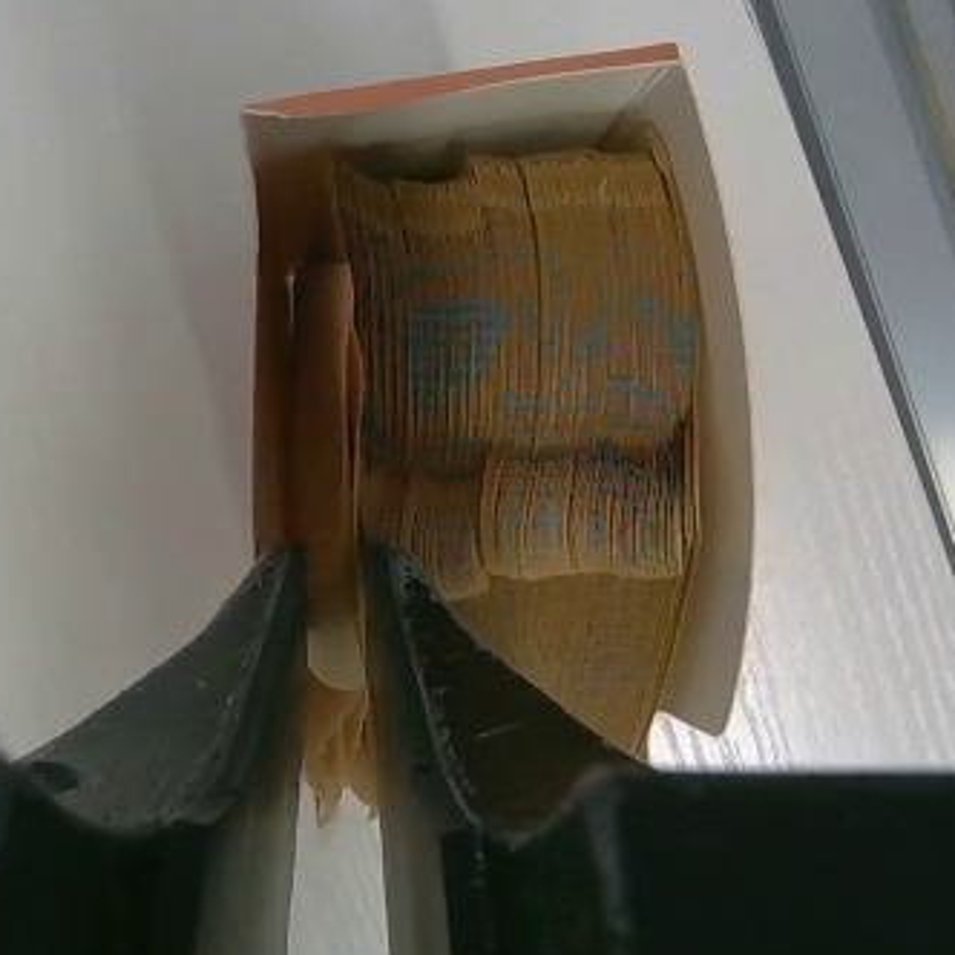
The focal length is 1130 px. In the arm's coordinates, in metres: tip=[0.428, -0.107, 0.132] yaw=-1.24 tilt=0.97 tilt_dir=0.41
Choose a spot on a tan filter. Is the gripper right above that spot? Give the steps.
Tan filter: pixel (332, 663)
Spot straight below the gripper: (335, 570)
Offset right in the picture ≈ -0.001 m
Offset up in the picture ≈ -0.012 m
Picture right, in the arm's axes = (cos(yaw), sin(yaw)) = (cos(-1.24), sin(-1.24)) = (0.325, -0.946)
Picture up, in the arm's axes = (-sin(yaw), cos(yaw)) = (0.946, 0.325)
Move = offset right * picture right + offset up * picture up = -0.001 * (0.325, -0.946) + (-0.012) * (0.946, 0.325) = (-0.012, -0.003) m
Goal = tip + move = (0.428, -0.107) + (-0.012, -0.003) = (0.416, -0.110) m
Distance to move = sqrt((-0.012)^2 + (-0.003)^2) = 0.012 m
Lined up (within 0.02 m)? 0.012 < 0.02, so yes
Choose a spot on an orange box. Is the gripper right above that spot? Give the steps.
Orange box: pixel (711, 323)
Spot straight below the gripper: (335, 570)
Offset right in the picture ≈ 0.049 m
Offset up in the picture ≈ 0.031 m
Picture right, in the arm's axes = (cos(yaw), sin(yaw)) = (cos(-1.24), sin(-1.24)) = (0.325, -0.946)
Picture up, in the arm's axes = (-sin(yaw), cos(yaw)) = (0.946, 0.325)
Move = offset right * picture right + offset up * picture up = 0.049 * (0.325, -0.946) + 0.031 * (0.946, 0.325) = (0.045, -0.036) m
Goal = tip + move = (0.428, -0.107) + (0.045, -0.036) = (0.473, -0.143) m
Distance to move = sqrt(0.045^2 + (-0.036)^2) = 0.058 m
Lined up (within 0.02 m)? 0.058 >= 0.02, so no
